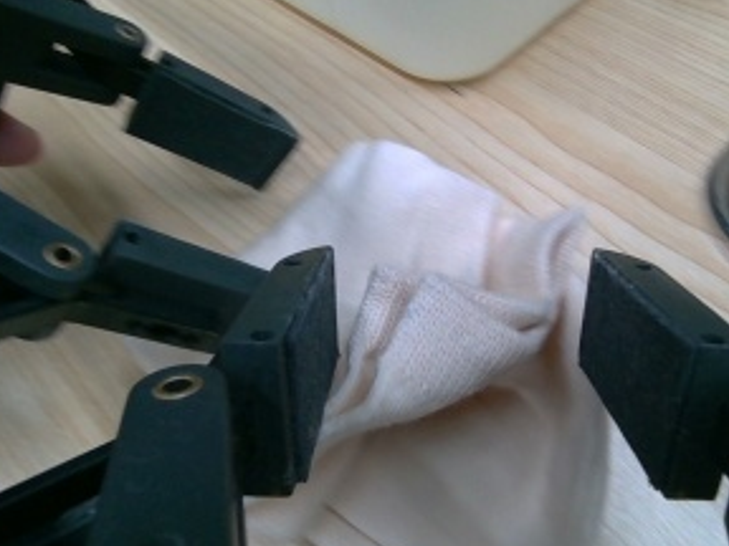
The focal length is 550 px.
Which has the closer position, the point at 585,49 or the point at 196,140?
the point at 196,140

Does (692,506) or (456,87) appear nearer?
(692,506)

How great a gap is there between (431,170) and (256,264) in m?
0.050

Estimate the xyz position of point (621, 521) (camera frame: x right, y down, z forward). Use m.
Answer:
(0.055, 0.054, 0.113)

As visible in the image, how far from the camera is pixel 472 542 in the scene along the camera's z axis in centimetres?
11.4

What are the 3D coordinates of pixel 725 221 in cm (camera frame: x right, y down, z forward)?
(10.4, -1.5, 14.9)

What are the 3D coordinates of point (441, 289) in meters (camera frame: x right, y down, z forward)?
(0.014, 0.003, 0.097)

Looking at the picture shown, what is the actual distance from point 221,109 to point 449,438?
0.103 meters

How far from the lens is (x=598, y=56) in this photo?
0.192 m

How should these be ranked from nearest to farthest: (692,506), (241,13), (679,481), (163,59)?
(679,481) < (692,506) < (163,59) < (241,13)

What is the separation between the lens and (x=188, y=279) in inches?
4.24

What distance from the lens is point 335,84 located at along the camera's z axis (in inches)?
7.57

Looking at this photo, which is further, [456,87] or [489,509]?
[456,87]

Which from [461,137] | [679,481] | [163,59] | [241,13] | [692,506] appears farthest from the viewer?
[241,13]

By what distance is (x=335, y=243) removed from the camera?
13.4cm

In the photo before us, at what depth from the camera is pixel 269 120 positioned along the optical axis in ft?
0.510

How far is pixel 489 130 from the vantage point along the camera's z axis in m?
0.176

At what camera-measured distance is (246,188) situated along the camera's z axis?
0.558 feet

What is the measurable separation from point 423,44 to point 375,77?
2.0 cm

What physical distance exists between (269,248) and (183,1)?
0.138 m

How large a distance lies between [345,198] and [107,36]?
6.6 centimetres

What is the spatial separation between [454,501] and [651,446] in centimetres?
5.8

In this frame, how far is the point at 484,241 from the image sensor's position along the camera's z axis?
123mm
